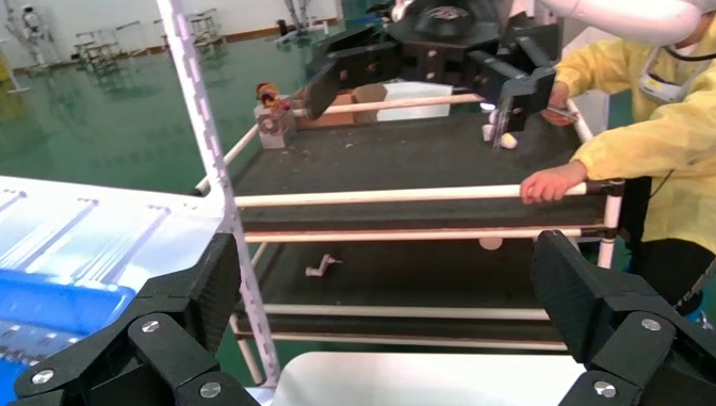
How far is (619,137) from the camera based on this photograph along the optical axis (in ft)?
3.570

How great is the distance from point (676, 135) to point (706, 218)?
0.479 meters

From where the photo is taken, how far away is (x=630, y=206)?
5.181 feet

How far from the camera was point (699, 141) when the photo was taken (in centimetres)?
110.2

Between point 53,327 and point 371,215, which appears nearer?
point 53,327

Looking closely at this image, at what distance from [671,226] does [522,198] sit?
691 millimetres

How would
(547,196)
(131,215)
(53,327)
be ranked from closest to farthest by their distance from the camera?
(53,327) < (131,215) < (547,196)

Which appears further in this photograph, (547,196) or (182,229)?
(547,196)

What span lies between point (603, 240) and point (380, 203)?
1.887ft

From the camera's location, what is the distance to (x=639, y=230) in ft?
5.143

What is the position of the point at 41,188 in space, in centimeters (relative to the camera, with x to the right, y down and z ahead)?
(-46.8, -2.2, 68.1)

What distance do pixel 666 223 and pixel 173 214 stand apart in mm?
1483

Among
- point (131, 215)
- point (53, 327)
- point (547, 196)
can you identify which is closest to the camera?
point (53, 327)

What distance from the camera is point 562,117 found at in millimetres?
1484

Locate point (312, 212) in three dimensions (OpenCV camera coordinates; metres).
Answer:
(-0.122, 0.027, 1.248)

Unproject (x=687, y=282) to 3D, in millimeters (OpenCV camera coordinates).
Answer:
(1023, 249, 1417)

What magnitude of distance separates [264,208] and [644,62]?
126.9 cm

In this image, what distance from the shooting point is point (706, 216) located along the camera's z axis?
139.3cm

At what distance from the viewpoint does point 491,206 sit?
1.154 metres

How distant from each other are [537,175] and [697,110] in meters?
0.423

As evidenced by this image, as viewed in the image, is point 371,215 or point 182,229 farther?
point 371,215

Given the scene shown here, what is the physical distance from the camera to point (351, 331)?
53.96 inches

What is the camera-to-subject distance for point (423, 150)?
147.4cm
